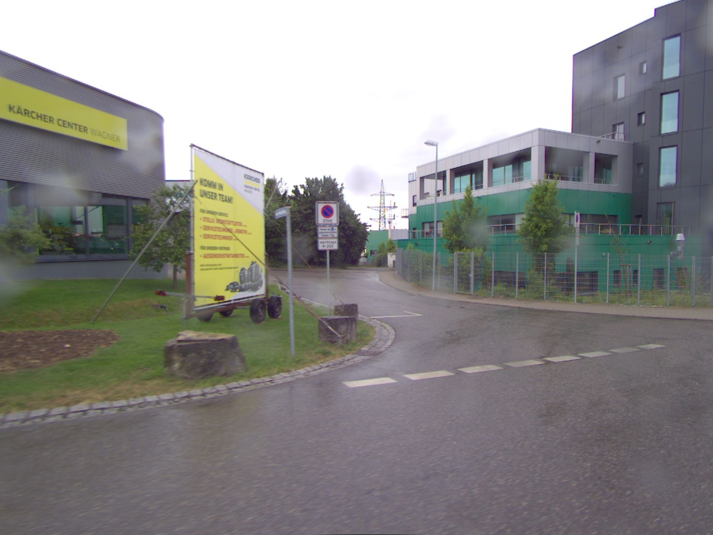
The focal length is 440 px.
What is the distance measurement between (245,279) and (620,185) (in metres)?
35.6

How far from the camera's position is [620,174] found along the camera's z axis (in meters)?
36.6

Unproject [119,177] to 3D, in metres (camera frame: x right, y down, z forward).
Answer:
(-11.78, -4.30, 22.27)

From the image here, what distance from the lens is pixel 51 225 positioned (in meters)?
22.7

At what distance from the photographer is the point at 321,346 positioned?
26.8 ft

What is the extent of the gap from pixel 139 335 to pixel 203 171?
13.4ft

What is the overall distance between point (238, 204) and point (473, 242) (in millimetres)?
17254

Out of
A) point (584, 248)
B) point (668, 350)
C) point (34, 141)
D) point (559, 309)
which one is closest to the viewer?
point (668, 350)

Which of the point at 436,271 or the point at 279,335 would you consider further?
the point at 436,271

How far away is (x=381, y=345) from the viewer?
867 cm

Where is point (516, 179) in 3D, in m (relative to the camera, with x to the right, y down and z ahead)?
(12.63, -6.62, 34.25)

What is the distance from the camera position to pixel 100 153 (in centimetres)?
2131

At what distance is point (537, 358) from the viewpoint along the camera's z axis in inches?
293

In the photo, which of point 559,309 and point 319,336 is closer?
point 319,336

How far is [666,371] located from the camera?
6428mm

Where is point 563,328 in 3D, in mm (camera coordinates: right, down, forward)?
(5353, 1513, 11147)

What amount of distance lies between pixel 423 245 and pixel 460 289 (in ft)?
48.2

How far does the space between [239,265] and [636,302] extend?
15.8 m

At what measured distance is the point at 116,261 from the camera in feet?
73.1

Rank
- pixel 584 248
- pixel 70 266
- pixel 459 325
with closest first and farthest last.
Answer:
pixel 459 325 → pixel 70 266 → pixel 584 248

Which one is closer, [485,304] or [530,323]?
[530,323]

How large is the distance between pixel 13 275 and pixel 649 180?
4094 centimetres

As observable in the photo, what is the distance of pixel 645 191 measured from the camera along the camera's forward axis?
113 ft
